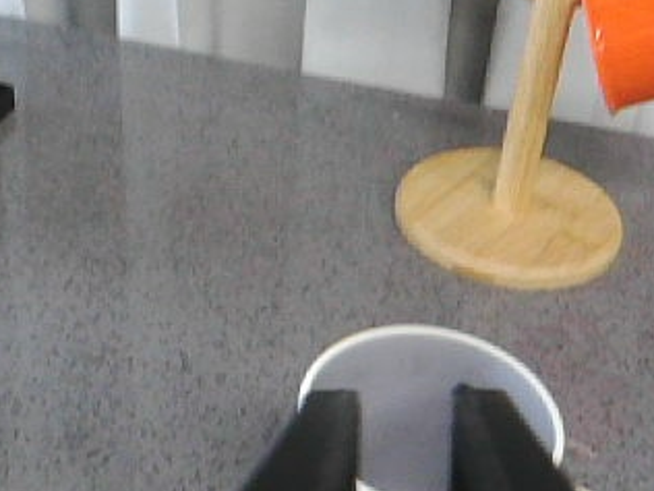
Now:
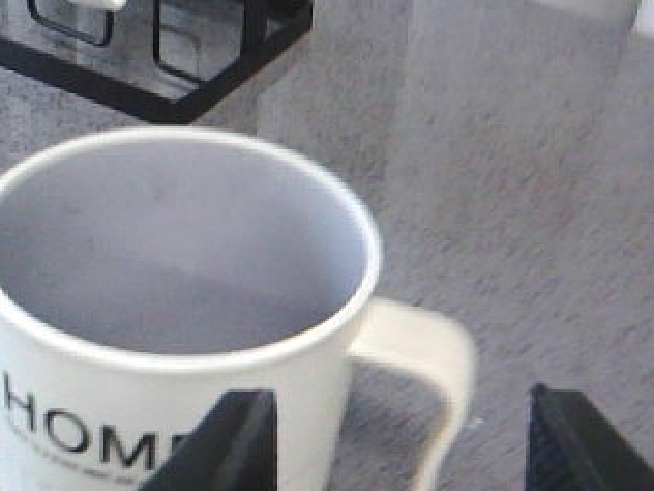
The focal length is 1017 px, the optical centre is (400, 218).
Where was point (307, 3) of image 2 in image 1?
[7, 87]
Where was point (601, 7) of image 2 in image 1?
[274, 56]
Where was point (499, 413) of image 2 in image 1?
[155, 385]
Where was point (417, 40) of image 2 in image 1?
[110, 106]
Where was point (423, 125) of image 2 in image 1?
[111, 177]
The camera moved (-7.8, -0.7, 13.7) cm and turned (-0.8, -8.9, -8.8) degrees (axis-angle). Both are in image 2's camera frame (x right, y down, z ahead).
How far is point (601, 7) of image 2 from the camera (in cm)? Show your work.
In image 1: (274, 56)
Lens distortion: small
Without the rotation = (274, 56) rotated by (0.8, 8.9, 8.8) degrees = (459, 37)
Shift in x = 459 − 601 = -142 px
Pixels from centre = 459 − 400 = 59 px
Depth = (focal length × move right − pixels from centre × move ahead) / shift = (1017 × (-7.8) − 59 × 13.7) / (-142) = (-7932.6 − 808.3) / (-142) = -8740.9 / (-142) = 61.6 cm
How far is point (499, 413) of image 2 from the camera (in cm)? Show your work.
In image 1: (155, 385)
Lens distortion: small
Without the rotation = (155, 385) rotated by (0.8, 8.9, 8.8) degrees = (296, 340)
Shift in x = 296 − 499 = -203 px
Pixels from centre = 296 − 400 = -104 px
Depth = (focal length × move right − pixels from centre × move ahead) / shift = (1017 × (-7.8) − (-104) × 13.7) / (-203) = (-7932.6 − (-1424.8)) / (-203) = -6507.8 / (-203) = 32.1 cm
